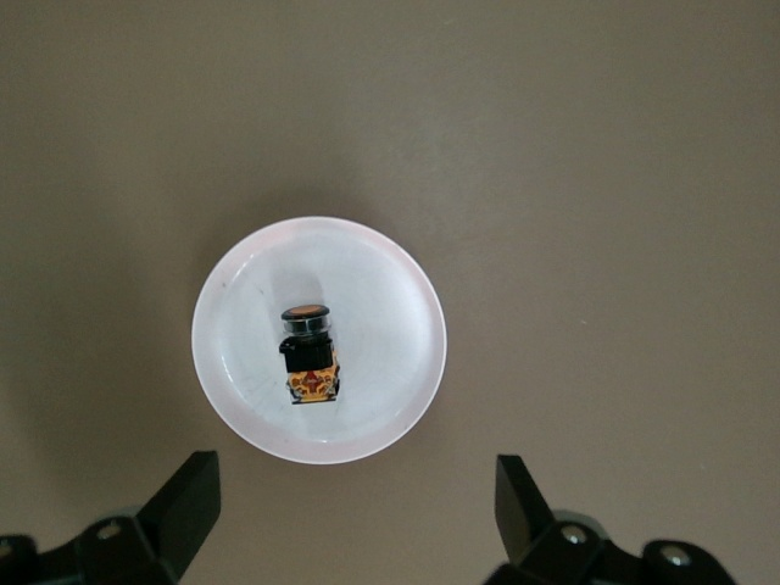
Which way, up or down in its own camera frame, should the end effector shift to point directly at the white plate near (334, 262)? Format: JSON
Answer:
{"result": "up"}
left or right of the jaws: the white plate
Format: JSON
Answer:
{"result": "left"}
How much farther forward along the gripper's axis is the white plate than the fingertips, in centimeters? No need to be exact. Format: JSON
Answer:
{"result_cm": 18}
